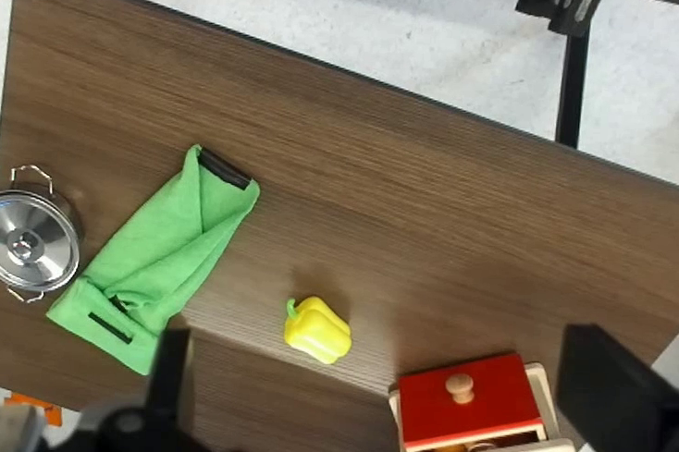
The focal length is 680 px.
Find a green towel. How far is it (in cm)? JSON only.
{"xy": [162, 249], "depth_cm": 62.1}
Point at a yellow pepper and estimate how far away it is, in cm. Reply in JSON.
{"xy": [317, 328], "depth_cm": 62.1}
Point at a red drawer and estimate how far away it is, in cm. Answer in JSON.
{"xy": [469, 396], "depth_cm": 61.9}
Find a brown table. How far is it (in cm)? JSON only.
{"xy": [412, 174], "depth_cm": 56.2}
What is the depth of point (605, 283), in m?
0.587
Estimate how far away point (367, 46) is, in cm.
122.6
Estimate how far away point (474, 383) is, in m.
0.628
